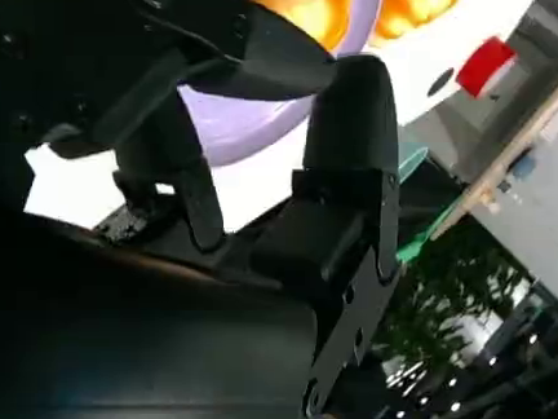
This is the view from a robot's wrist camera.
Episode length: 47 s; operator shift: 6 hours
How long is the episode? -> 47 seconds
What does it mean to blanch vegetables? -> Boil briefly, then cool in ice water.
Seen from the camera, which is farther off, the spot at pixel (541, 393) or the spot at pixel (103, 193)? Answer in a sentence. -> Measured from the camera, the farther of the spot at pixel (541, 393) and the spot at pixel (103, 193) is the spot at pixel (541, 393).
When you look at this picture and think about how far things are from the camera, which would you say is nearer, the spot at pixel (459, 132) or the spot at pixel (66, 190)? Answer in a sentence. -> Looking at the spot at pixel (459, 132) and the spot at pixel (66, 190), what sits nearer the lens is the spot at pixel (66, 190).
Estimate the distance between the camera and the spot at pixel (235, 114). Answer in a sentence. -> Measured from the camera, the spot at pixel (235, 114) is 0.40 m away.
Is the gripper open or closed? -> The gripper looks open, with a gap between its fingers.
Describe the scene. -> A black robot gripper fills much of the view, above a white surface with a round purple item and something orange. A red object sits near the top right. The background is tilted and blurry, with dark green foliage and small bright lights.
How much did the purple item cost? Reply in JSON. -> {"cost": null, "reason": "The photo can't show what it cost."}
